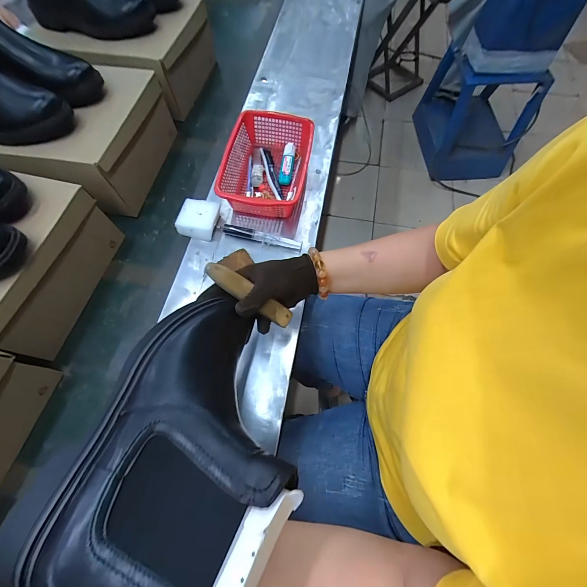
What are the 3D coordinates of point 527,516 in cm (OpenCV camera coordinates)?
(12.8, 12.2, 15.6)

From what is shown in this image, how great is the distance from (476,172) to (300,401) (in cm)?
148.4

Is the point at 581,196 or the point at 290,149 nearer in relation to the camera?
the point at 581,196

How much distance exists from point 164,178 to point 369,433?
63.0 centimetres

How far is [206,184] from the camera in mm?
633

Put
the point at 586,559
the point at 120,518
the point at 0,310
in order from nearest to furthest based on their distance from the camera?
the point at 586,559 < the point at 120,518 < the point at 0,310

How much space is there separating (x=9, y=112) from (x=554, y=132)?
258.4 centimetres

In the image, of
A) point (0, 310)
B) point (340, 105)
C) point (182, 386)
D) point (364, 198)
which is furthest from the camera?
point (364, 198)

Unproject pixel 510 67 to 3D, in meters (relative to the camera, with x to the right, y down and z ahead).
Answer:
(0.915, -0.949, 1.206)

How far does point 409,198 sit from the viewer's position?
153.9 centimetres

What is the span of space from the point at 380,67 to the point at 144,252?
84.22 inches

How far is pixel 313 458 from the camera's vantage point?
41.5 centimetres

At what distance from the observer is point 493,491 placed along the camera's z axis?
17.3 cm

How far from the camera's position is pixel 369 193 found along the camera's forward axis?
1565mm

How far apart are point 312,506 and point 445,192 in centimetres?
162.0

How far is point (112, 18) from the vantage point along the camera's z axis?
0.598m

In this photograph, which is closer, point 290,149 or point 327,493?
point 327,493

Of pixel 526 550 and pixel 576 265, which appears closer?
pixel 526 550

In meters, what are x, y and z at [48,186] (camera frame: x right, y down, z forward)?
(-0.377, -0.164, 0.441)

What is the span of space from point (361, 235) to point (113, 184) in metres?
1.183

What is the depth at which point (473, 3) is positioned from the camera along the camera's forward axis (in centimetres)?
124.3

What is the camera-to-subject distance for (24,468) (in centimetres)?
40.1

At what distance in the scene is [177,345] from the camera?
272 millimetres
